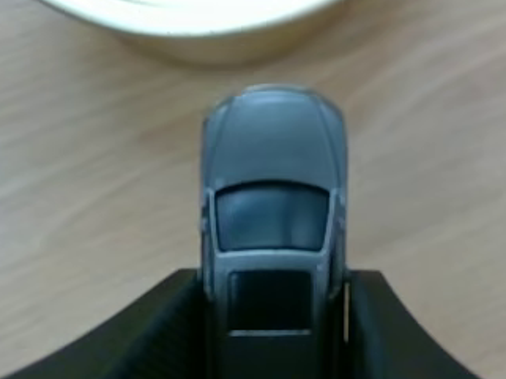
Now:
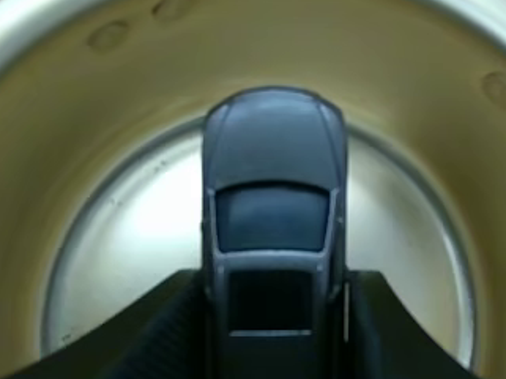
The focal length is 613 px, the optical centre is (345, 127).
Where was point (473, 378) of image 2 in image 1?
on the gripper
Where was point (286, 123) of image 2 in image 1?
moved
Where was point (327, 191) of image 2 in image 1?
on the gripper
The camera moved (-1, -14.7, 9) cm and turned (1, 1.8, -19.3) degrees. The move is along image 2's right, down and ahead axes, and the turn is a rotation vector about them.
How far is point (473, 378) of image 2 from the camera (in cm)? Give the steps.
Same point in image 1: it moves with the camera, so can't triangulate
Depth by eye ≈ 7.3 cm
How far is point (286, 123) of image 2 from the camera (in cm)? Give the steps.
Same point in image 1: it moved, so can't triangulate
Depth by eye ≈ 10.9 cm
